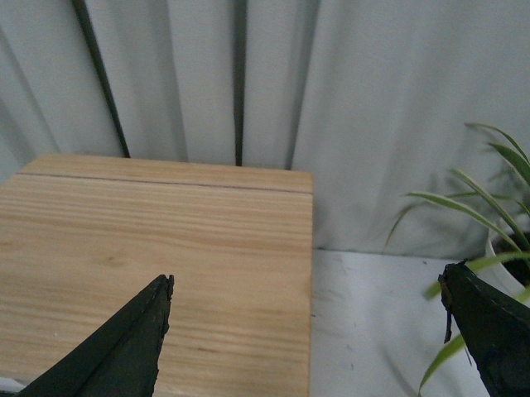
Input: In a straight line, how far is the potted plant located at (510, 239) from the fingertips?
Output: Right now, the potted plant located at (510, 239) is 42 cm from the gripper tips.
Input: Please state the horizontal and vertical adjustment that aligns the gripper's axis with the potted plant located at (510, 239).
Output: The in-plane displacement from the gripper axis to the potted plant located at (510, 239) amounts to 29 cm to the right and 17 cm down.
